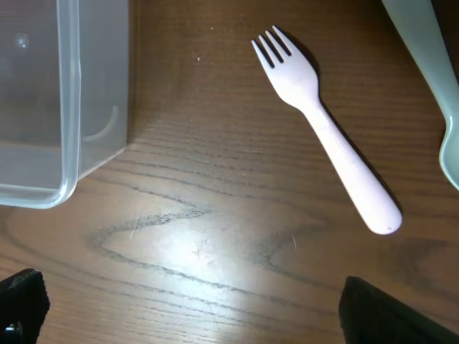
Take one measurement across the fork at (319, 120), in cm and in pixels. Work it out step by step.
Physical span ≈ 15.8 cm
Edges: (264, 32), (390, 232)
Span in the image = √((390 − 264)² + (232 − 32)²) = 236 px
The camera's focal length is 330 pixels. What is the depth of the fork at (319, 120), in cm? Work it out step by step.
Distance = focal length × physical span ÷ span in the image = 330 × 15.8 ÷ 236 = 22.1 cm
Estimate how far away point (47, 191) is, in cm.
16.7
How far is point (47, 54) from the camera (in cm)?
24.8
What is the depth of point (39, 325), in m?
0.092
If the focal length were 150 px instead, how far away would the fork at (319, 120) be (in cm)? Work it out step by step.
Distance = focal length × physical span ÷ span in the image = 150 × 15.8 ÷ 236 = 10.0 cm
